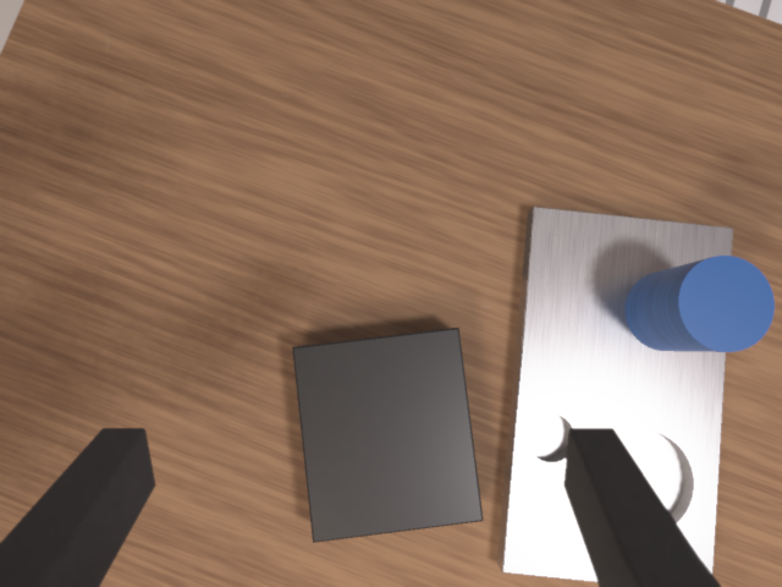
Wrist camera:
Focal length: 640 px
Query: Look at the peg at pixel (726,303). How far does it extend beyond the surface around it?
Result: about 0.048 m
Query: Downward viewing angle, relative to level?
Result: about 85°
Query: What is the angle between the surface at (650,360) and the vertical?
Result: about 90°
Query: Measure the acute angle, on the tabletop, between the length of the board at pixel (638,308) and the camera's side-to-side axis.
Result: about 84°
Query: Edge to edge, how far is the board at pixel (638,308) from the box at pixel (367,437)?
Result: about 0.011 m
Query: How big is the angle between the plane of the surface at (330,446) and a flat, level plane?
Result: about 0°
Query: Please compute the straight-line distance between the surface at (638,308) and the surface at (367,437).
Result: about 0.118 m
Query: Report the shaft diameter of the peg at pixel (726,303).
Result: about 0.033 m
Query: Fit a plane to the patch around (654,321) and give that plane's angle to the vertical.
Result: about 0°
